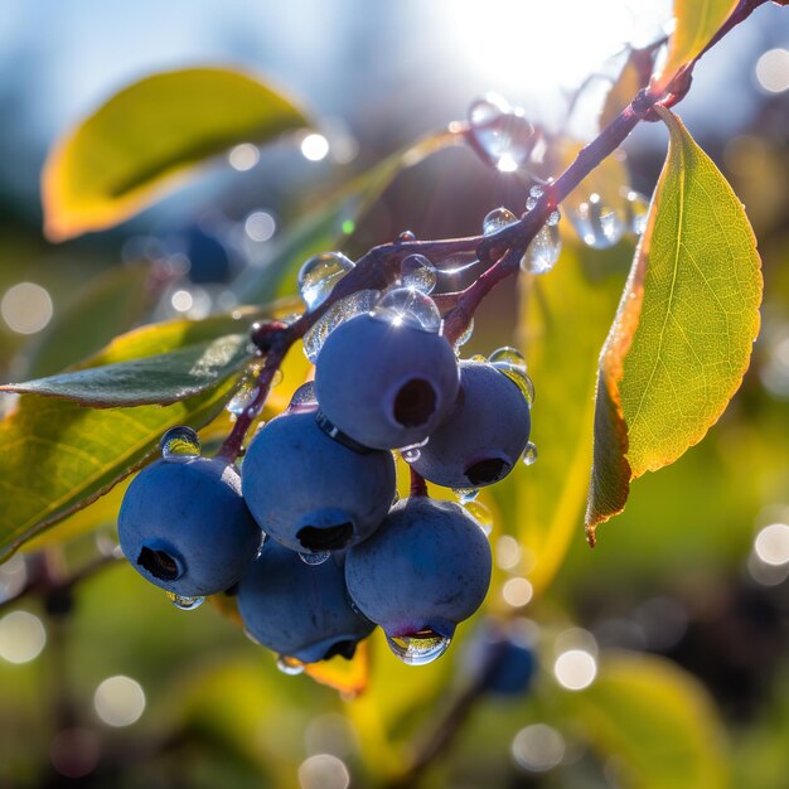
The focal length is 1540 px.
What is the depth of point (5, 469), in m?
0.16
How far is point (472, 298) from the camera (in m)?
0.15
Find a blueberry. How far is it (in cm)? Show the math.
Pixel: (420, 571)
Endpoints: (377, 623), (468, 514)
Span in the image = sqrt((468 - 377)**2 + (623 - 514)**2) = 142 px
Real span ~ 1.3 cm
Depth = focal length * real span / span in the image = 1540 * 1.3 / 142 = 14.1 cm
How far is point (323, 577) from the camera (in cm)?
15.8
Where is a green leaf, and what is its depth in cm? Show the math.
Pixel: (677, 327)
Endpoints: (590, 538), (711, 160)
Span in the image = sqrt((711 - 590)**2 + (538 - 160)**2) = 397 px
Real span ~ 3.9 cm
Depth = focal length * real span / span in the image = 1540 * 3.9 / 397 = 15.1 cm
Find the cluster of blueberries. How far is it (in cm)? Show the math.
Pixel: (342, 499)
Endpoints: (172, 594), (527, 393)
Span in the image = sqrt((527 - 172)**2 + (594 - 393)**2) = 408 px
Real span ~ 3.8 cm
Depth = focal length * real span / span in the image = 1540 * 3.8 / 408 = 14.3 cm
